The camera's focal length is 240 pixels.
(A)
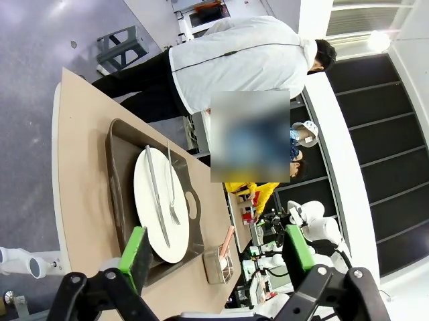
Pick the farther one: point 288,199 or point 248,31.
point 288,199
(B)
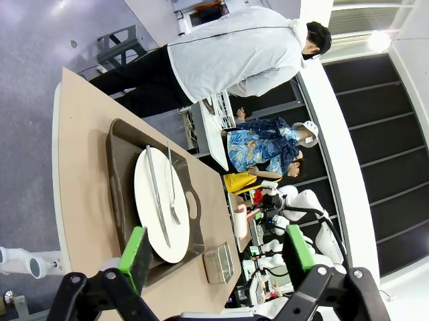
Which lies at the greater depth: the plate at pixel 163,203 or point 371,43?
point 371,43
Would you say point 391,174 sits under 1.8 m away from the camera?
nope
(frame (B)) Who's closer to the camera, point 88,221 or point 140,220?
point 88,221
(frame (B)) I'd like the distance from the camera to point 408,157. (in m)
3.71
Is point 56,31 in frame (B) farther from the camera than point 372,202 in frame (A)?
nope
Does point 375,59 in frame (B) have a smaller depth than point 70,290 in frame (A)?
nope
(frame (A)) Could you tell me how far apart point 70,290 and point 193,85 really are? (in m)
1.14
